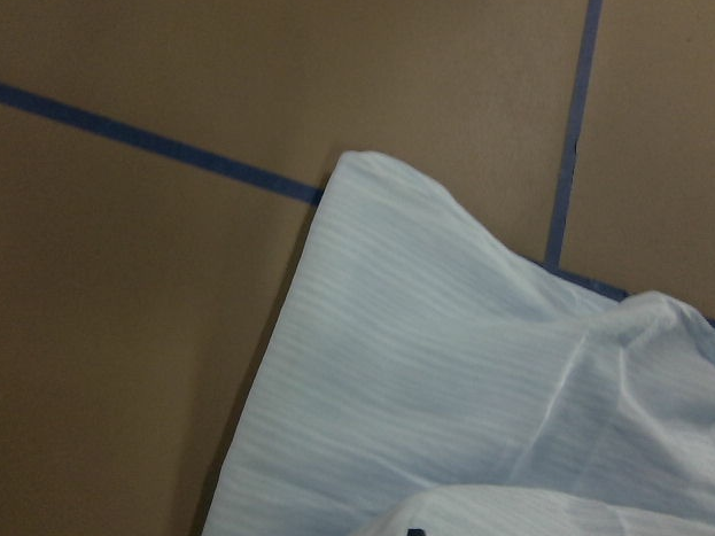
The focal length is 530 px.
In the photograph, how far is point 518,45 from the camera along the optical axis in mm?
332

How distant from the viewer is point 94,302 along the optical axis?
0.858ft

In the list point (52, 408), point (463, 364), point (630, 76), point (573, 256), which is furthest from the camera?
point (630, 76)

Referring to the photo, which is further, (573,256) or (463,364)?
(573,256)

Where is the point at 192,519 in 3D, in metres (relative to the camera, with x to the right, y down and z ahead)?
(-0.080, 0.121, 0.256)

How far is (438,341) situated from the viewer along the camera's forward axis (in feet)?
0.956

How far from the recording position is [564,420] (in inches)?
11.81

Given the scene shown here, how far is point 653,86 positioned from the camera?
34.9cm

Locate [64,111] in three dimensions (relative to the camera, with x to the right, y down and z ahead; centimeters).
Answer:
(-14.8, -7.9, 27.1)

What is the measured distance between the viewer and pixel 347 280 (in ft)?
0.925

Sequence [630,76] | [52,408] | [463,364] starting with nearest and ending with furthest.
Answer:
[52,408]
[463,364]
[630,76]

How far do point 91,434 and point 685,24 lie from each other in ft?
1.443

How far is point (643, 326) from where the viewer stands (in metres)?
0.317

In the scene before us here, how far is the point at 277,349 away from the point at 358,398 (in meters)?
0.050

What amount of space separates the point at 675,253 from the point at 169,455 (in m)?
0.316

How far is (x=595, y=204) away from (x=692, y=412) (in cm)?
13.8

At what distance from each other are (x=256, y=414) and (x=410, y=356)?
8.6 centimetres

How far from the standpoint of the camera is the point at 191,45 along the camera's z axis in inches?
11.39

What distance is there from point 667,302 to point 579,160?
0.102 meters

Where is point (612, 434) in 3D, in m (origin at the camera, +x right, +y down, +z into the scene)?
(0.146, 0.096, 0.305)

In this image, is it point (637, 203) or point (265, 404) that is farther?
point (637, 203)

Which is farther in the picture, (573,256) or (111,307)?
(573,256)

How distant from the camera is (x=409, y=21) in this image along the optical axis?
31.9 cm
